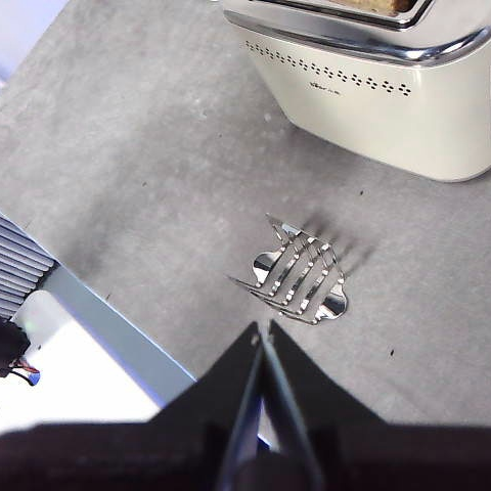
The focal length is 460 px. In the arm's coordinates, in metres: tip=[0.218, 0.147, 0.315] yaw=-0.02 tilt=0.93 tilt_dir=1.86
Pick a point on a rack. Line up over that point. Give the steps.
Rack: pixel (295, 273)
Spot straight below the gripper: (401, 450)
Error right in the image ≈ -0.082 m
Error up in the image ≈ 0.164 m
Image right, in the arm's axes = (cos(yaw), sin(yaw)) = (cos(-0.02), sin(-0.02)) = (1.000, -0.020)
Image up, in the arm's axes = (-sin(yaw), cos(yaw)) = (0.020, 1.000)
Move = error right × image right + error up × image up = -0.082 × (1.000, -0.020) + 0.164 × (0.020, 1.000) = (-0.079, 0.166) m
Goal = tip + move = (0.218, 0.147) + (-0.079, 0.166) = (0.139, 0.313) m
Length of the move = √((-0.079)² + 0.166²) = 0.184 m
Lined up before the move (within 0.02 m)? 0.184 ≥ 0.02, so no
